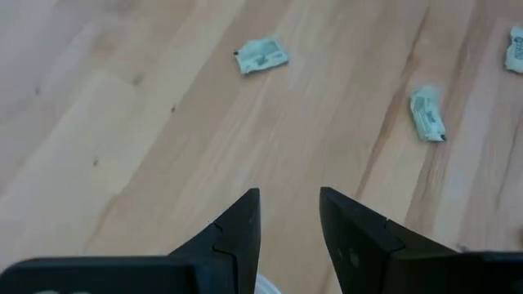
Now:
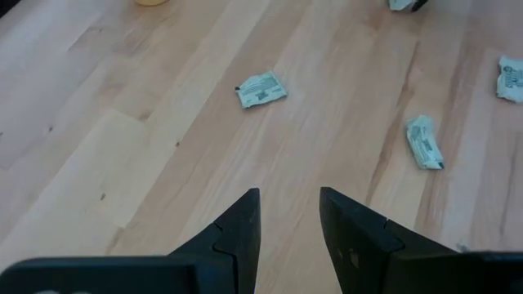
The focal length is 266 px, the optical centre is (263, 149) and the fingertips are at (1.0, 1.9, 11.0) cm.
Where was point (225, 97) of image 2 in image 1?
[223, 62]
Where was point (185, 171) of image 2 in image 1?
[180, 138]
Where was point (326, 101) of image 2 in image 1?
[328, 69]
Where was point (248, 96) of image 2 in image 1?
[246, 62]
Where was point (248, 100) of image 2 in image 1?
[246, 65]
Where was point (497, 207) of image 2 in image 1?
[495, 180]
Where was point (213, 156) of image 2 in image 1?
[210, 123]
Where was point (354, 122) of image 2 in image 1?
[356, 91]
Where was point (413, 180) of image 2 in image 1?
[414, 153]
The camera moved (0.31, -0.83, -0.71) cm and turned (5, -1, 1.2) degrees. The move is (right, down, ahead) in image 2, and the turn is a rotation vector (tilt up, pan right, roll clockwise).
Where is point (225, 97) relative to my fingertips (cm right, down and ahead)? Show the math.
Match in image 1: (223, 62)
Lens distortion: small
With the camera's turn undone = (223, 62) rotated by (-5, 1, -1.2) degrees = (227, 88)
Parallax in y = 88 - 97 = -9 px, too small to triangulate
Depth by eye ~ 28.8 cm
Right of the camera = (x - centre x) * depth / focal length = (225 - 263) * 28.8 / 266 = -4.1 cm
Down from the camera = (y - centre y) * depth / focal length = (97 - 149) * 28.8 / 266 = -5.6 cm
Offset = (right, down, depth) - fingertips = (-4.1, -5.6, 28.8) - (1.0, 1.9, 11.0) = (-5.1, -7.5, 17.8) cm
Is that point where the fingertips would close? no
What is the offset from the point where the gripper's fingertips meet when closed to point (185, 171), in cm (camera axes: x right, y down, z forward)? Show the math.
Match in image 1: (180, 138)
Lens distortion: small
With the camera's turn undone = (180, 138) rotated by (-5, 1, -1.2) degrees = (185, 163)
Parallax in y = 163 - 171 = -8 px, too small to triangulate
Depth by eye ~ 25.7 cm
Right of the camera = (x - centre x) * depth / focal length = (185 - 263) * 25.7 / 266 = -7.5 cm
Down from the camera = (y - centre y) * depth / focal length = (171 - 149) * 25.7 / 266 = 2.1 cm
Offset = (right, down, depth) - fingertips = (-7.5, 2.1, 25.7) - (1.0, 1.9, 11.0) = (-8.5, 0.2, 14.7) cm
Is that point where the fingertips would close? no
